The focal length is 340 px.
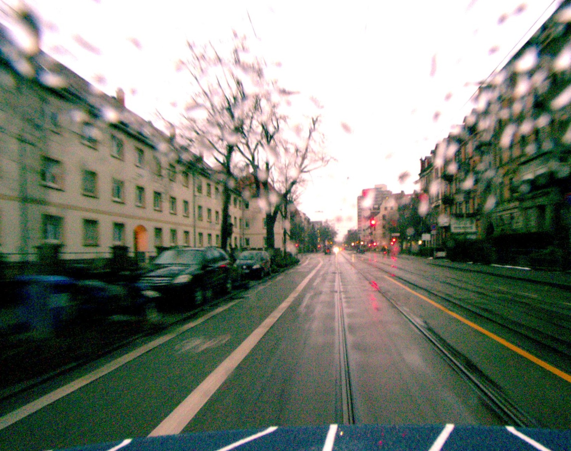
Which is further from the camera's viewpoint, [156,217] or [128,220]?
[156,217]

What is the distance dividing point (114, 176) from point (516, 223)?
112 ft

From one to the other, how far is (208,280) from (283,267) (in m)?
16.2

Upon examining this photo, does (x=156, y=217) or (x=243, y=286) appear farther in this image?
(x=156, y=217)

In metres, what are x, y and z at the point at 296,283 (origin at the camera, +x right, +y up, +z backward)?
(0.64, -2.82, -16.54)

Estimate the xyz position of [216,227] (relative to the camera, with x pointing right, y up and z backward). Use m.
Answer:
(-8.07, -0.44, -44.21)

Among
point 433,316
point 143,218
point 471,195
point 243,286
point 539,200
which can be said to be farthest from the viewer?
point 471,195

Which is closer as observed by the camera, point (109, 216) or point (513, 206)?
point (109, 216)

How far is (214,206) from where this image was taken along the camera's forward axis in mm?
43745

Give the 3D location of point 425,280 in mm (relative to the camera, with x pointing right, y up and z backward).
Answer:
(6363, -2500, -14628)

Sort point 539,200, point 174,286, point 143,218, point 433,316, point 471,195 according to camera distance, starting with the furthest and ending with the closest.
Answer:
point 471,195
point 143,218
point 539,200
point 174,286
point 433,316

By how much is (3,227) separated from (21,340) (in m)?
13.2

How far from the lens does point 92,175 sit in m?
23.5

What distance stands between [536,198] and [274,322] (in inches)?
998

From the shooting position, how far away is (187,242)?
119ft

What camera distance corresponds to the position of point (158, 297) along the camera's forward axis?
31.3 ft

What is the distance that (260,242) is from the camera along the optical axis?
5676 cm

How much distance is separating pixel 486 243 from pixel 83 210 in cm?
2649

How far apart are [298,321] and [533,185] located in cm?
2493

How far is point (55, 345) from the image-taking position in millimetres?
6614

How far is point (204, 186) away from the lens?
40.7 metres

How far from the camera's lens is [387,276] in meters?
17.0

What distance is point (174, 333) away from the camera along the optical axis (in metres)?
7.75
